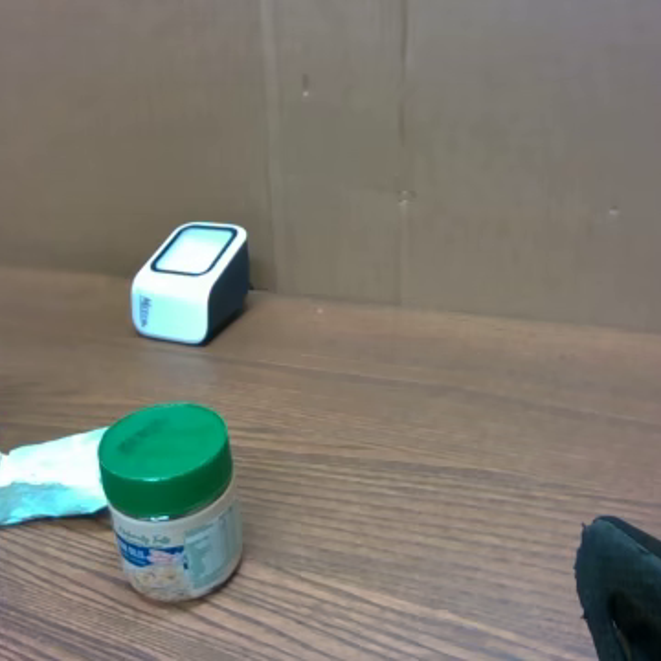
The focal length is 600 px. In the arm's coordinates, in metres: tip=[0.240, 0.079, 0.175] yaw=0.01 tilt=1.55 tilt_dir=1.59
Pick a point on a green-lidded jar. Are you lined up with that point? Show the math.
Green-lidded jar: at (164, 452)
Spot straight below the gripper: below the picture
Gap right in the picture ≈ -0.071 m
Gap up in the picture ≈ 0.166 m
Picture right, in the arm's axes = (cos(yaw), sin(yaw)) = (cos(0.01), sin(0.01)) = (1.000, 0.010)
Picture up, in the arm's axes = (-sin(yaw), cos(yaw)) = (-0.010, 1.000)
Move = gap right × picture right + gap up × picture up = -0.071 × (1.000, 0.010) + 0.166 × (-0.010, 1.000) = (-0.073, 0.165) m
New position = tip + move = (0.240, 0.079) + (-0.073, 0.165) = (0.167, 0.244) m
Length of the move = √((-0.073)² + 0.165²) = 0.180 m
Lined up (within 0.02 m)? 0.180 ≥ 0.02, so no
